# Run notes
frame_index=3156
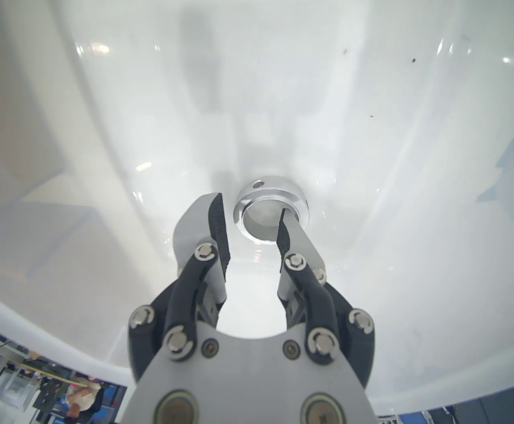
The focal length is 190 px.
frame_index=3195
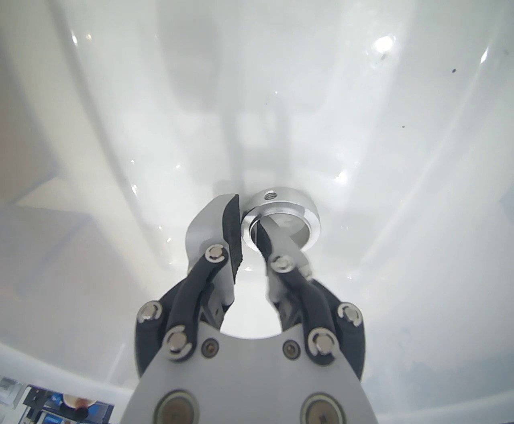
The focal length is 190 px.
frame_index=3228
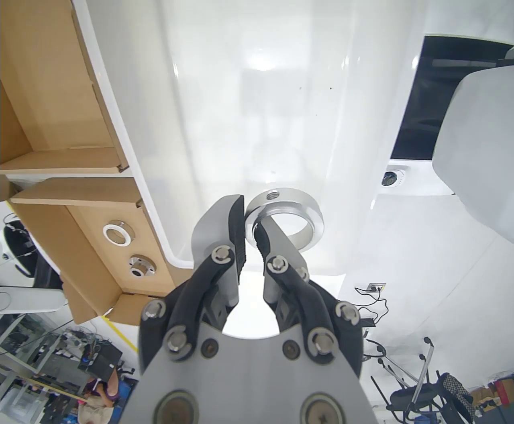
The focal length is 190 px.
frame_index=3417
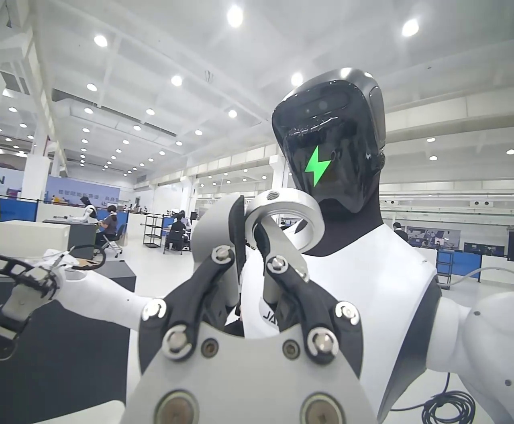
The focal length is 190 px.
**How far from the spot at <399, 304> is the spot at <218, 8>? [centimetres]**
451.9

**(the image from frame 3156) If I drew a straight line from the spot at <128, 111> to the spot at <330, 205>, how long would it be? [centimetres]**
13.7

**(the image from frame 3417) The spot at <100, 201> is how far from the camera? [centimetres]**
620.7

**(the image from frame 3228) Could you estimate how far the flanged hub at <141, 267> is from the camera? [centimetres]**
36.5

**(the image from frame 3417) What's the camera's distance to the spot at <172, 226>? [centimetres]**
526.5

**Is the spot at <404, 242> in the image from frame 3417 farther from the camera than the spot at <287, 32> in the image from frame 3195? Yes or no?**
Yes

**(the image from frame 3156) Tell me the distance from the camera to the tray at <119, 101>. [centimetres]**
10.3

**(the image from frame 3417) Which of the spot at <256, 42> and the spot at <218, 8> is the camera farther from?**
spot at <256, 42>

